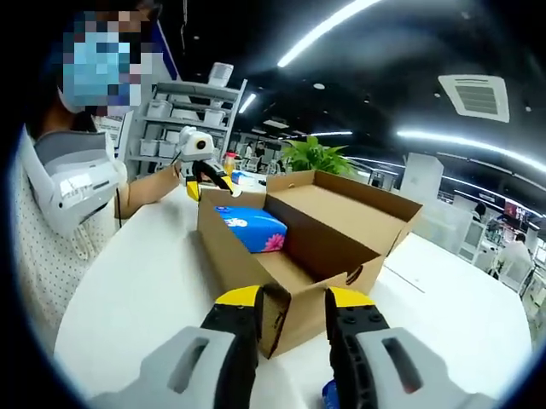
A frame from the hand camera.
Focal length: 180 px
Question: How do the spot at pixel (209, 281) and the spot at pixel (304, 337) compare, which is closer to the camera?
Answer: the spot at pixel (304, 337)

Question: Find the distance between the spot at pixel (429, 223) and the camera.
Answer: around 85.4 cm

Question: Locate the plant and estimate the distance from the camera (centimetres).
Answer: (316, 158), 80.6 cm

